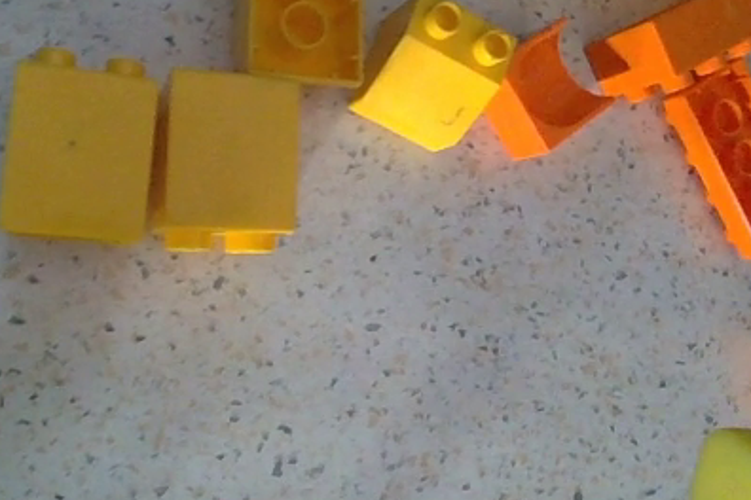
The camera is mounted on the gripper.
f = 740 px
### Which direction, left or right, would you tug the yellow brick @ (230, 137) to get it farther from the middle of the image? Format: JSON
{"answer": "left"}

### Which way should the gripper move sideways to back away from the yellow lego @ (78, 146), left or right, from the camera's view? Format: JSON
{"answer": "right"}

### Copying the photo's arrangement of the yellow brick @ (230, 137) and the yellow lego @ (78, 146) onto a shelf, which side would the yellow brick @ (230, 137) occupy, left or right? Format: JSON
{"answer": "right"}

